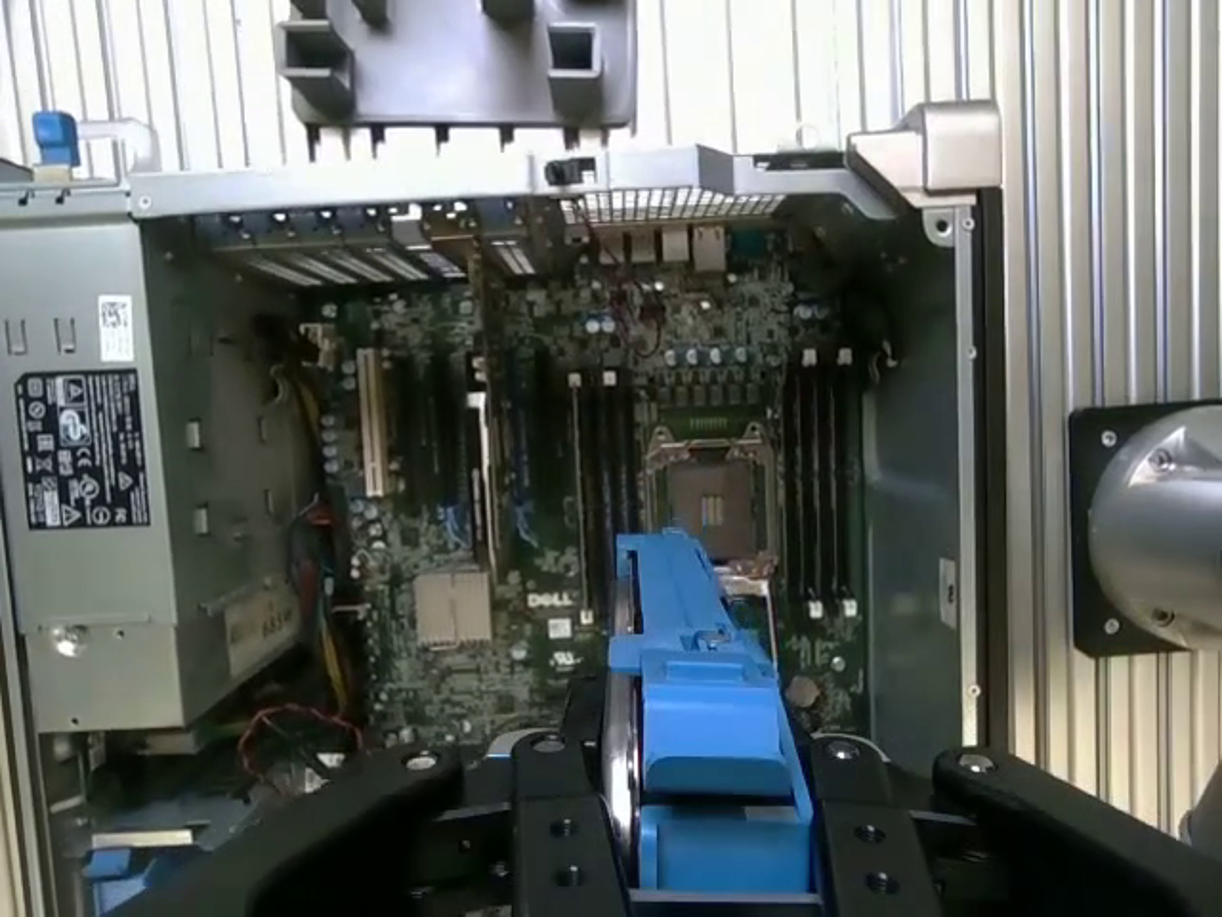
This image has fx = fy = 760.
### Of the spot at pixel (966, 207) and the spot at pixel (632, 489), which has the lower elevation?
spot at pixel (632, 489)

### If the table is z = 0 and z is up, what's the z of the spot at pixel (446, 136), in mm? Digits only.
0

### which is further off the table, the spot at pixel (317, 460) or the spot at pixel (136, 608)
spot at pixel (136, 608)

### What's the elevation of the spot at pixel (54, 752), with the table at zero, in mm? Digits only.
153

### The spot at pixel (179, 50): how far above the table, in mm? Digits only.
0

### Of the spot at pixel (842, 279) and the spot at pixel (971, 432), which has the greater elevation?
spot at pixel (971, 432)

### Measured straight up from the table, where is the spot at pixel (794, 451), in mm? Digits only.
22

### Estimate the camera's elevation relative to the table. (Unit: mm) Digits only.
472

